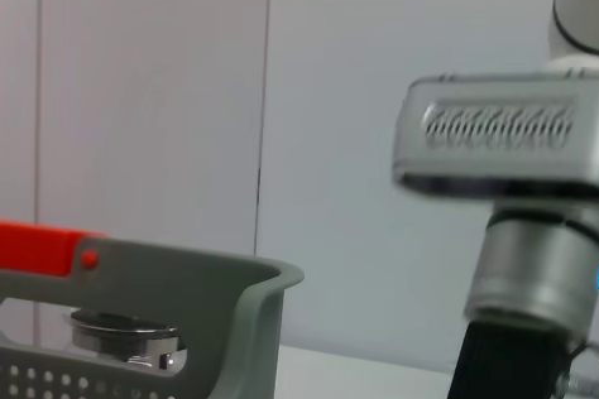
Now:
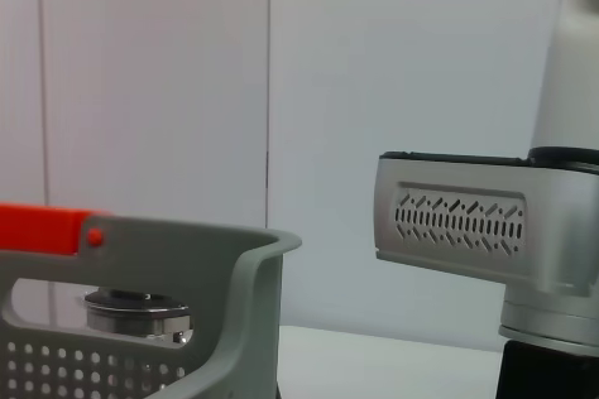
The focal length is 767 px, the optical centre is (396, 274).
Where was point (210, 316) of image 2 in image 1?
[208, 347]
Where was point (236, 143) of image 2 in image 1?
[229, 160]
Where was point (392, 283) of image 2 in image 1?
[379, 306]
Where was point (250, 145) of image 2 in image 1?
[242, 163]
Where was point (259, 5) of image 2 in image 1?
[257, 24]
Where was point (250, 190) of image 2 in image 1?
[240, 207]
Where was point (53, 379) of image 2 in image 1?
out of view
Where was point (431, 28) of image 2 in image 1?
[428, 54]
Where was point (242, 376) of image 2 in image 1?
out of view
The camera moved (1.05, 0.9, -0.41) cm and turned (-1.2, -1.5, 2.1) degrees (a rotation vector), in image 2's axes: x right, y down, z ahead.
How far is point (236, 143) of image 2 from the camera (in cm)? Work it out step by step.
In image 1: (229, 160)
Lens distortion: small
With the camera's turn undone = (229, 160) rotated by (1.2, 1.5, -2.1) degrees = (245, 150)
Shift in x = 245 - 236 = 9 px, too small to triangulate
Estimated depth ≈ 84.7 cm
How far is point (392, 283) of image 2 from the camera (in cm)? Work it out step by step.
In image 1: (379, 306)
Lens distortion: small
With the camera's turn undone = (379, 306) rotated by (1.2, 1.5, -2.1) degrees = (400, 290)
Shift in x = 400 - 392 = 8 px, too small to triangulate
Estimated depth ≈ 90.3 cm
